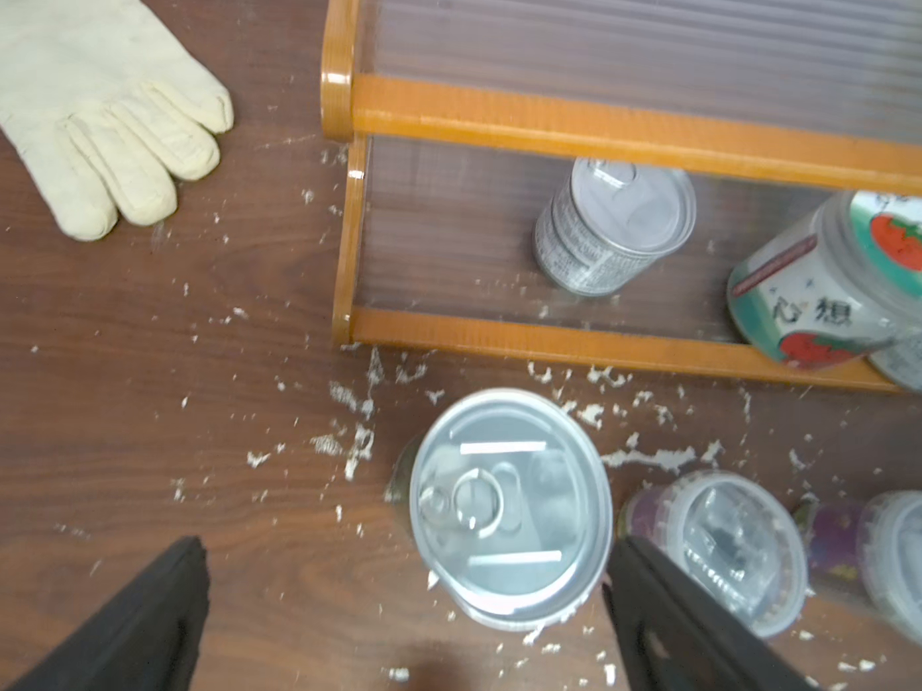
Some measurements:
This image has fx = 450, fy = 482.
What's the lateral misalignment of the cream glove relative to the jaws?
Laterally, the cream glove lies away from the gripper tips by 21.6 cm left.
What's the lateral misalignment of the tin at column 510, row 506 relative to the jaws?
Laterally, the tin at column 510, row 506 lies away from the gripper tips by 3.9 cm right.
remaining end effector advance to the cream glove?
Moving straight along its axis, the tool tip reaches the level of the cream glove after 28.4 cm.
How big a vertical shift, in the gripper's frame, aims the gripper at the cream glove?
Relative to where the jaws point in the wrist view, the cream glove is 6.8 cm up.
